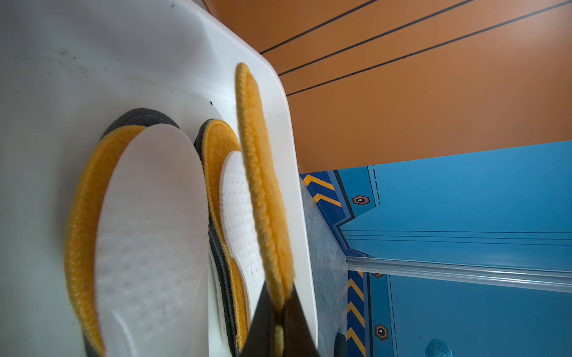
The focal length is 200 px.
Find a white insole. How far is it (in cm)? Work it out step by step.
Location: (152, 246)
Edges: (96, 240), (207, 240)
Apparent span = 207 - 96 = 111 px
Actual span ≈ 6.7 cm
Depth = focal length × actual span / apparent span = 200 × 6.7 / 111 = 12.1 cm
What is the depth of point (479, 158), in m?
0.361
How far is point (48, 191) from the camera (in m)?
0.113
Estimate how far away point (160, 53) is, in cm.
15.5
